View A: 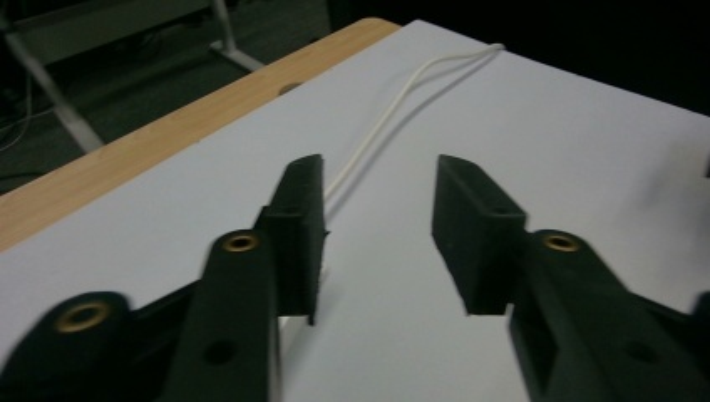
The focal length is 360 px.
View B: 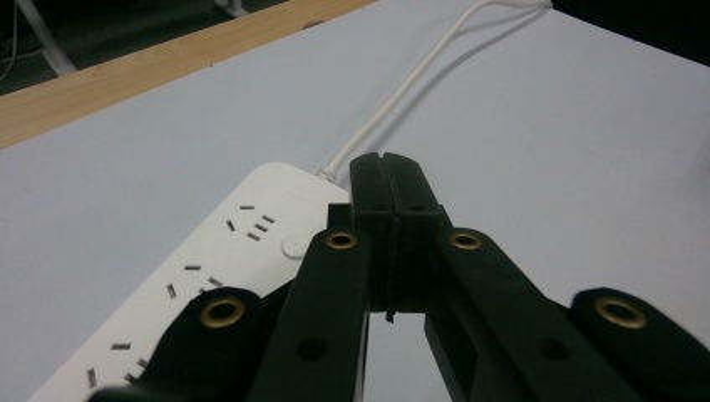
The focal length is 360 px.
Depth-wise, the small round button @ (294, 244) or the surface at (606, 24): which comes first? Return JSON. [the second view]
{"estimate": "small round button @ (294, 244)"}
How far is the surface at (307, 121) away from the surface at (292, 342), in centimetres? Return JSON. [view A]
{"estimate_cm": 24.5}
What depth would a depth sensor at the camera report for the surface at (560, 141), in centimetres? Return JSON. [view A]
{"estimate_cm": 38.2}
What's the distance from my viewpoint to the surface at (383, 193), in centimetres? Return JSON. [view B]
{"estimate_cm": 9.0}
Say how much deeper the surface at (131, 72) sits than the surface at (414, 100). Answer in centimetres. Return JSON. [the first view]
{"estimate_cm": 128.9}
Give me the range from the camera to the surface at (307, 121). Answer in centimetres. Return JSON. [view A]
{"estimate_cm": 40.6}
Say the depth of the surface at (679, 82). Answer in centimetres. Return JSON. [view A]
{"estimate_cm": 47.8}
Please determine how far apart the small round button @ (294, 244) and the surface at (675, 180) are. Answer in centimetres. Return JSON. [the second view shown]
{"estimate_cm": 29.9}
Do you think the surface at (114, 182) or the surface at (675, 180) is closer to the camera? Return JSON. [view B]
{"estimate": "surface at (114, 182)"}
